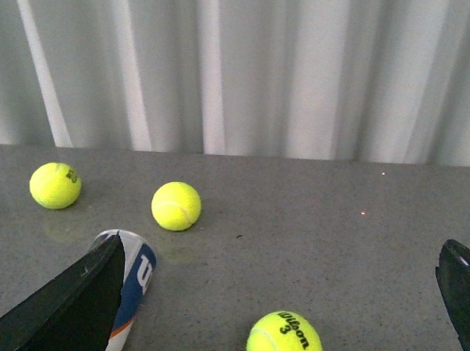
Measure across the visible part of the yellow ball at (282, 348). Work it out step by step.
Real size: about 6.8 cm
Edge pixels: (246, 348), (322, 348)
Size in pixels = 322 - 246 = 76 px
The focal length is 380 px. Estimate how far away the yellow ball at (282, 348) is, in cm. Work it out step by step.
Distance = focal length * real size / size in pixels = 380 * 6.8 / 76 = 34.0 cm
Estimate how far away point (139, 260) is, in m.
0.410
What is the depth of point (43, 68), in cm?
64.6
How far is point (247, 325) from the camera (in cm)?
40.1
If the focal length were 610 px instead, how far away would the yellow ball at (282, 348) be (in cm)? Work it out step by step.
Distance = focal length * real size / size in pixels = 610 * 6.8 / 76 = 54.6 cm
